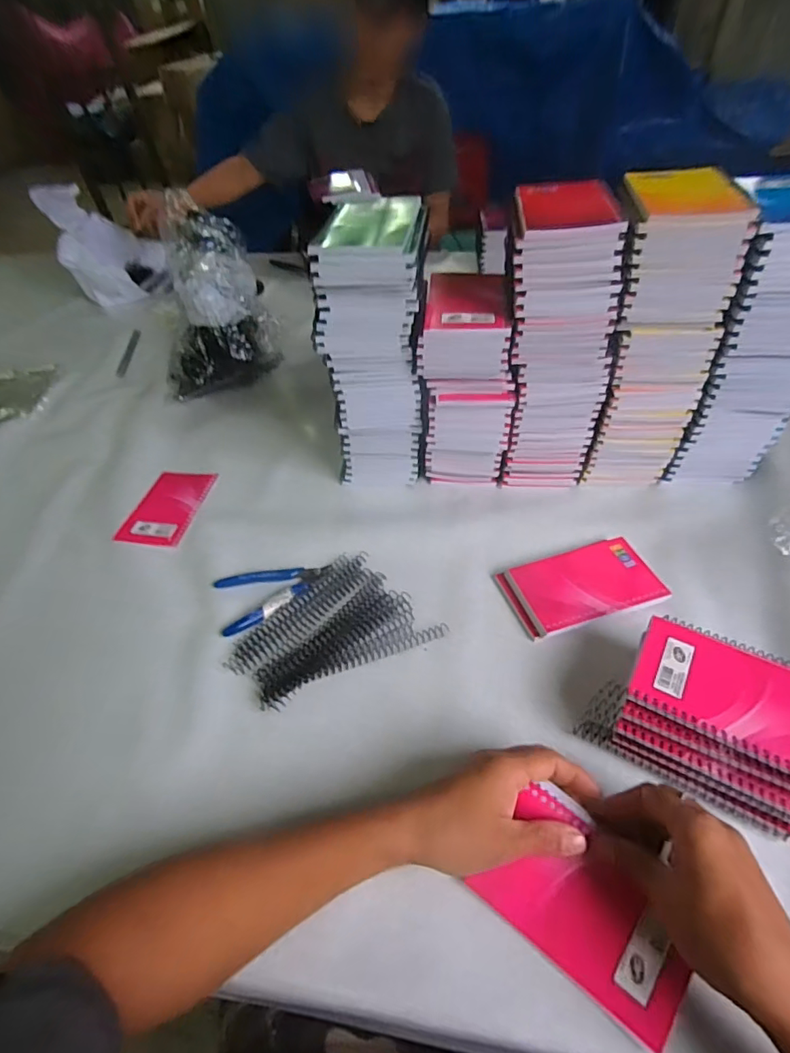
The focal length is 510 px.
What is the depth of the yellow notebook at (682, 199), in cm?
44.2
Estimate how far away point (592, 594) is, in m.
0.494
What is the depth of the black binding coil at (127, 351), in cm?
91.0
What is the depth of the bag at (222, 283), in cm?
83.9
